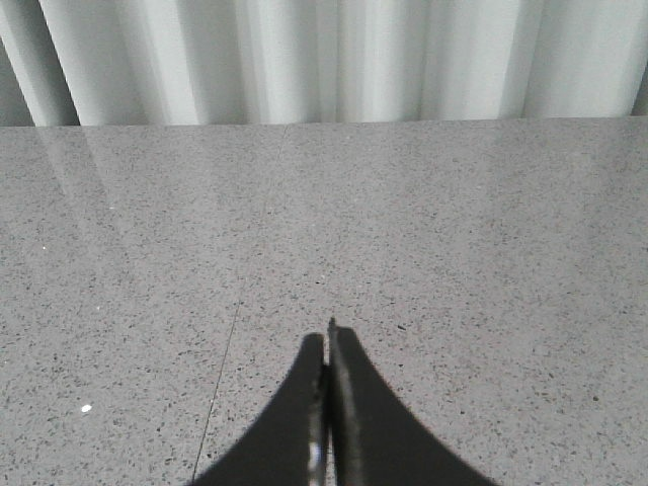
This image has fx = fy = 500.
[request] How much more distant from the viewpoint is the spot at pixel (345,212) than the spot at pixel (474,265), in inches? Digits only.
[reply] 2.8
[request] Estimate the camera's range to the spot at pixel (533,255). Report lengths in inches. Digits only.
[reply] 16.6
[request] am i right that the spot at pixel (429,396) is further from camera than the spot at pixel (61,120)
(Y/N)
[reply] N
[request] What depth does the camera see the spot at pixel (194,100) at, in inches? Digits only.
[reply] 25.1
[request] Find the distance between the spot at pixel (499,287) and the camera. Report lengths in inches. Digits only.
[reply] 15.4
